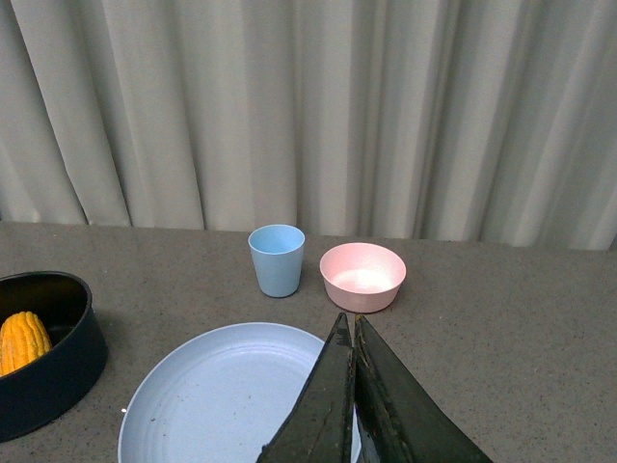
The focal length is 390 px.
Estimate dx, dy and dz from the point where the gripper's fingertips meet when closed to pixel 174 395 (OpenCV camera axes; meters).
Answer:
(-0.149, 0.145, 0.299)

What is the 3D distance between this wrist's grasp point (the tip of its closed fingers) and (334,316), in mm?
428

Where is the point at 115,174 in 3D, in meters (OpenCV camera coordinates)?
(-0.351, -0.113, 0.692)

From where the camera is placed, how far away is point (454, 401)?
40.5 centimetres

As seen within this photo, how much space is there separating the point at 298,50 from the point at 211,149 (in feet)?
0.698

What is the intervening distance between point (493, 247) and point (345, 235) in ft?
0.854

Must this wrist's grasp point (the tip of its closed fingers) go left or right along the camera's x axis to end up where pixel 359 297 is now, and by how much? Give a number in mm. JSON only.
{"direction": "right", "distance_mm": 57}

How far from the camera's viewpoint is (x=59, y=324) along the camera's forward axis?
1.633 ft

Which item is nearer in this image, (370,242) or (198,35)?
(198,35)

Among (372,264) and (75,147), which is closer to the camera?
(372,264)

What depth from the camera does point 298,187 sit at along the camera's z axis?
694 millimetres

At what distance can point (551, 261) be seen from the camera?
0.632 meters

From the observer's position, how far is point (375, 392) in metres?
0.072

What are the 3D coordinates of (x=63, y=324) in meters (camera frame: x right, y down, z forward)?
(-0.322, 0.116, 0.498)

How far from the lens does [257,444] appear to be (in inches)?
13.90

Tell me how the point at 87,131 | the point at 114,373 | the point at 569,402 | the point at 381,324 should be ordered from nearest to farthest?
1. the point at 569,402
2. the point at 114,373
3. the point at 381,324
4. the point at 87,131

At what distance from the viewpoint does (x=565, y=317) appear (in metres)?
0.514

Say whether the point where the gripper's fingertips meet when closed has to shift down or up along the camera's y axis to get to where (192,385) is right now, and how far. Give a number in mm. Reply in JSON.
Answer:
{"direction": "down", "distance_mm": 138}

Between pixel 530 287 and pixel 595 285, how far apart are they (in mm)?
102

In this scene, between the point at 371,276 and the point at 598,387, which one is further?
the point at 371,276

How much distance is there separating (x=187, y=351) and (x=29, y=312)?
0.731 ft

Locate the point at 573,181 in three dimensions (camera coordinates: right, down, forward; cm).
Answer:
(45.0, -9.3, 64.8)

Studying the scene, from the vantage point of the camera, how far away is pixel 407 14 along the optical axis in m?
0.545

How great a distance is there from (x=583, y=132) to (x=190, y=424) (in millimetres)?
694

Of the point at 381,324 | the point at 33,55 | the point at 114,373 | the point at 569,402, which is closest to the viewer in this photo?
the point at 569,402

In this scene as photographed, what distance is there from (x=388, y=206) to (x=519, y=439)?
0.421m

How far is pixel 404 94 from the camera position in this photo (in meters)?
0.597
